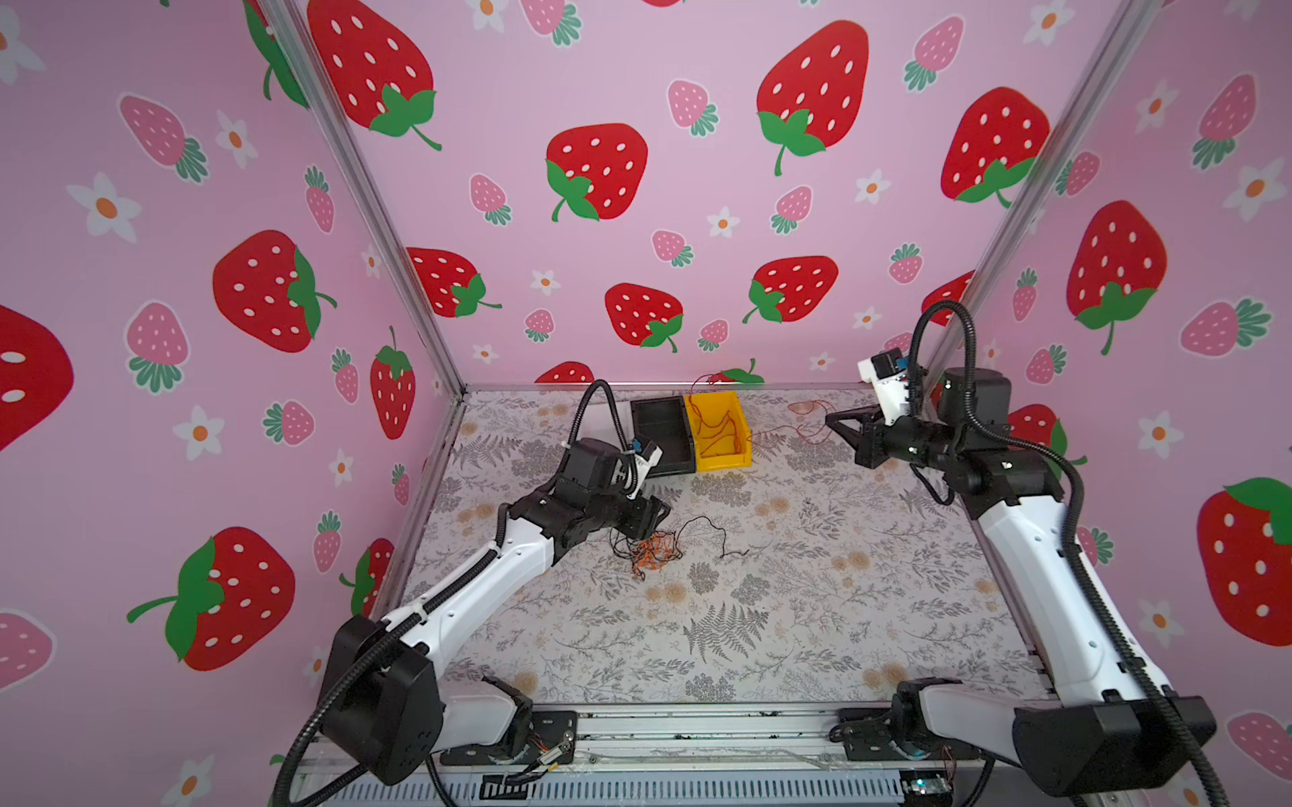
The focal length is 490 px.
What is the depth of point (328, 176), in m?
0.805
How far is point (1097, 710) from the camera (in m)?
0.377
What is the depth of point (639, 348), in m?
1.186
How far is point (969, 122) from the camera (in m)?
0.816
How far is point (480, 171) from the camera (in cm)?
88.3
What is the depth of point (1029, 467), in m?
0.503
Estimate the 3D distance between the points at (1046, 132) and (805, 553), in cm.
84.1
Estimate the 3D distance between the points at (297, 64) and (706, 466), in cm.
93.0
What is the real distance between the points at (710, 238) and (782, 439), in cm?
46.9
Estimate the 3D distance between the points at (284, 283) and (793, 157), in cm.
83.6
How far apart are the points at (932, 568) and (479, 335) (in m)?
1.081
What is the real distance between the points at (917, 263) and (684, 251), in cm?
48.6
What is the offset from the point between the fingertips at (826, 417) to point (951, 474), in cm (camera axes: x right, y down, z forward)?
7.7, 6.8, -18.6
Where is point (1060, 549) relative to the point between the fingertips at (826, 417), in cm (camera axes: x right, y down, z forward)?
12.6, 13.0, -27.2
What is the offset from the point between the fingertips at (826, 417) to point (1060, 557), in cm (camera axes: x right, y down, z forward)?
12.4, 13.6, -27.6
